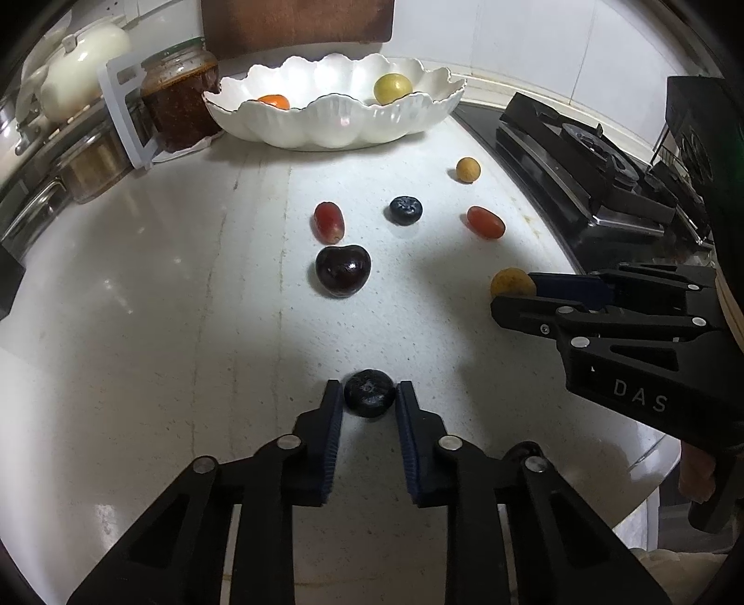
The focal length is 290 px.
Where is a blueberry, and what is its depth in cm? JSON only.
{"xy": [407, 209], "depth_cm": 17.6}
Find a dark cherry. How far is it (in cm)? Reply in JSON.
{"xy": [342, 267], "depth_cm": 14.1}
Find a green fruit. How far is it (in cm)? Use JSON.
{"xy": [391, 87], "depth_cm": 25.4}
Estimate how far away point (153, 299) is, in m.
0.152
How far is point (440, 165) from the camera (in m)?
0.230
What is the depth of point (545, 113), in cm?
23.9
